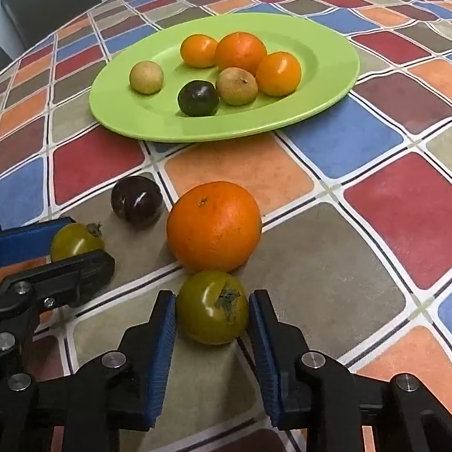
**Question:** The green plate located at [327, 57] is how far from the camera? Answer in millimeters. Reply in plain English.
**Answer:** The depth of the green plate located at [327, 57] is 219 mm.

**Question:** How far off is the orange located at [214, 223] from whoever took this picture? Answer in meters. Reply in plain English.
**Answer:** From the viewpoint of this photo, the orange located at [214, 223] is 0.121 m away.

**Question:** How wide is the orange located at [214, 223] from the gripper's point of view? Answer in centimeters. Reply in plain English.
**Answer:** The width across the orange located at [214, 223] works out to 3.8 cm.

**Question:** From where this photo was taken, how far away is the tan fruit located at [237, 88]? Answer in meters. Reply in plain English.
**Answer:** The tan fruit located at [237, 88] appears at a camera distance of 0.193 m.

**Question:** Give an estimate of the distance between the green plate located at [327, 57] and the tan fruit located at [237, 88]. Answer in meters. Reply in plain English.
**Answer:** The actual distance between the green plate located at [327, 57] and the tan fruit located at [237, 88] is close to 0.089 m.

